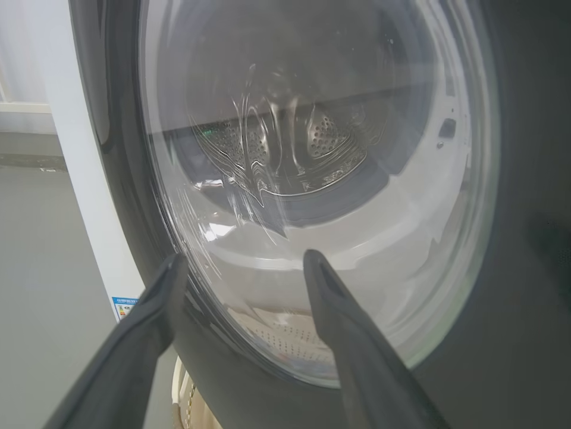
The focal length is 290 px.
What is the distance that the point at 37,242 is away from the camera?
74.0cm

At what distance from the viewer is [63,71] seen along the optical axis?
0.28m

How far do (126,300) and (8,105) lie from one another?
1.12 m

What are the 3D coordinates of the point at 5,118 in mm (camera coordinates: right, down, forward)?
(-1174, -401, 1081)

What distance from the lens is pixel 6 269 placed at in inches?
25.53

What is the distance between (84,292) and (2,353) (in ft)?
0.59

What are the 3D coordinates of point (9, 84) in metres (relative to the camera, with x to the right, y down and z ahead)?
(-1.043, -0.494, 0.969)

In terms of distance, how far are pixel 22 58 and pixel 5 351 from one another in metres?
1.02

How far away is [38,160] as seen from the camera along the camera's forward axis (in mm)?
1050

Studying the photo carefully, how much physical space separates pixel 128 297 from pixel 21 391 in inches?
9.44

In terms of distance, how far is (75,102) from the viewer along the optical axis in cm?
30.5

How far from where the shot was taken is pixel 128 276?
456mm

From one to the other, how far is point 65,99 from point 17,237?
2.285 ft

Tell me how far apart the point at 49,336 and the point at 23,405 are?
0.13m

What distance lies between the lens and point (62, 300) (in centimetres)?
60.4

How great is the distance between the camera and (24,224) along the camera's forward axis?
0.79 metres

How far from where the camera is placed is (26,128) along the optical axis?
44.10 inches

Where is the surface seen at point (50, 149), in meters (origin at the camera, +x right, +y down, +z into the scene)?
(-0.943, -0.259, 1.074)
